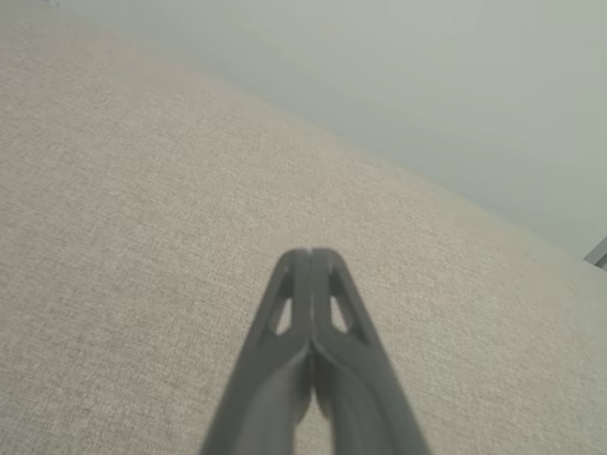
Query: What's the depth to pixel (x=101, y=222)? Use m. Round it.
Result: 0.26 m
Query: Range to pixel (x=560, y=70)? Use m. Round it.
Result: 0.76 m
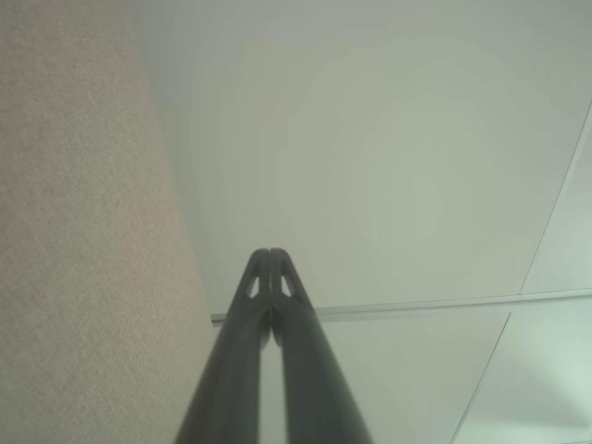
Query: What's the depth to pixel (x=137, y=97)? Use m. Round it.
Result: 0.32 m
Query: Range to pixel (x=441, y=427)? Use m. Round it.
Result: 1.32 m
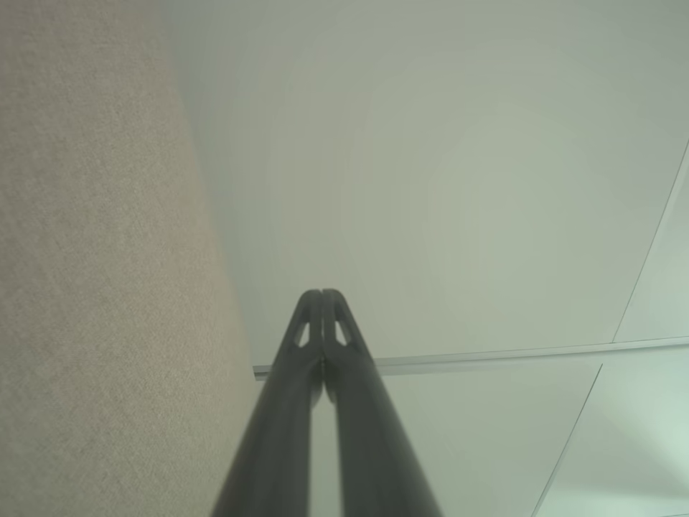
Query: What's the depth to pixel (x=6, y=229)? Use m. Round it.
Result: 0.14 m
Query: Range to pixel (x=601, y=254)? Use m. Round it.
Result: 0.81 m
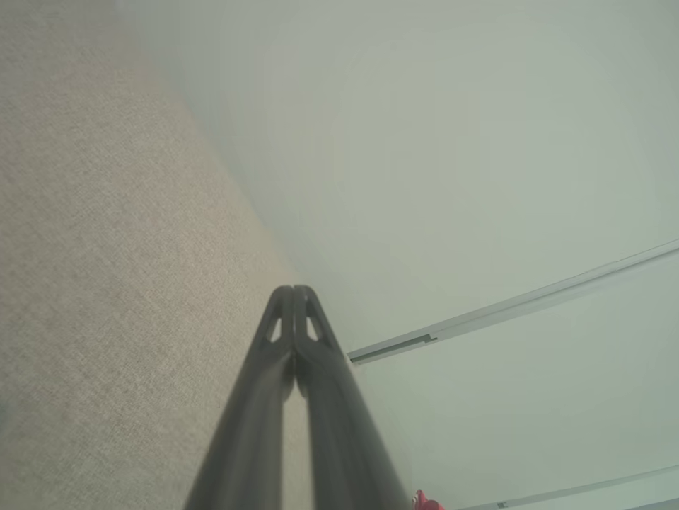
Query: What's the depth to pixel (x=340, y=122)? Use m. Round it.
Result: 0.73 m
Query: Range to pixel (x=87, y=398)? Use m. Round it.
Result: 0.15 m
